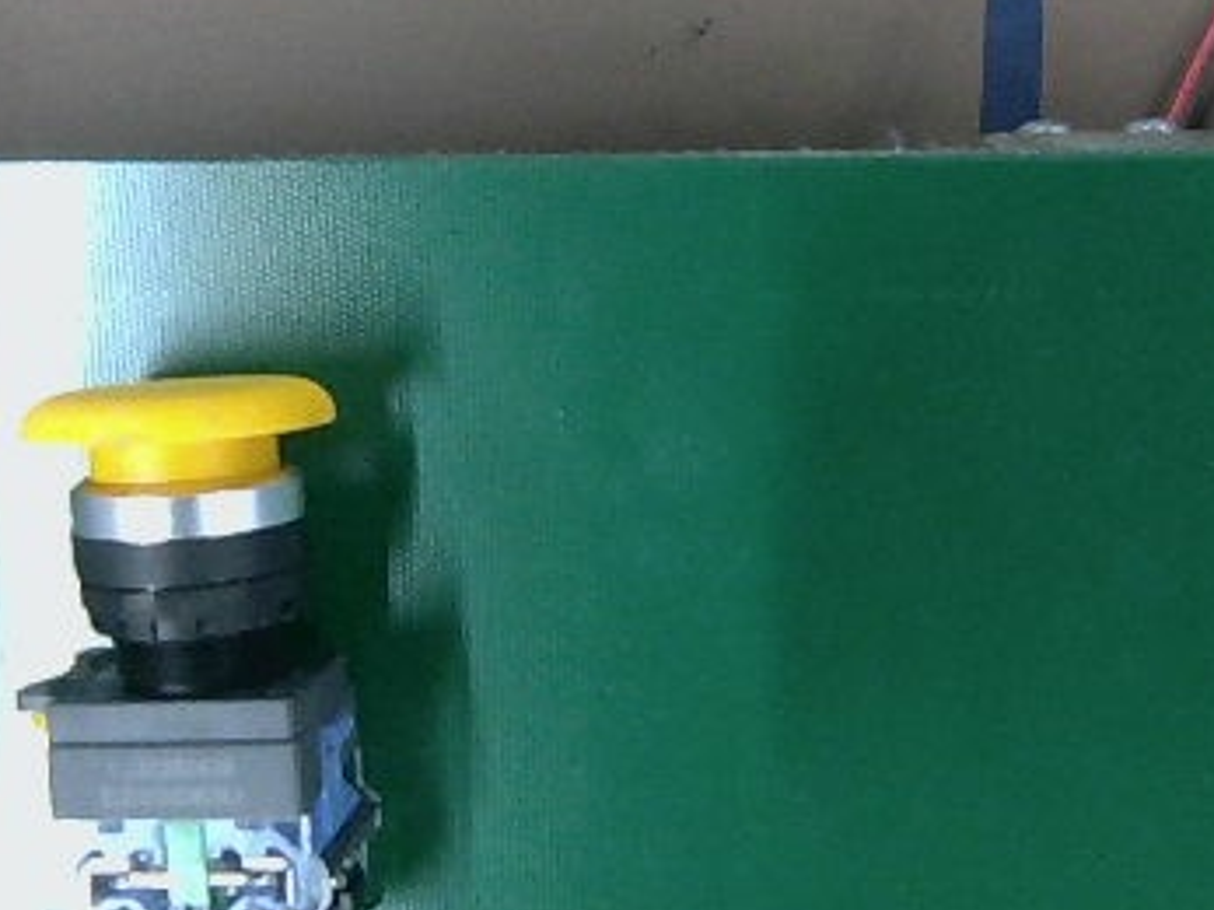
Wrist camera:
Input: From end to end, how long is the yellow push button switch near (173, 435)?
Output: 1.3 inches.
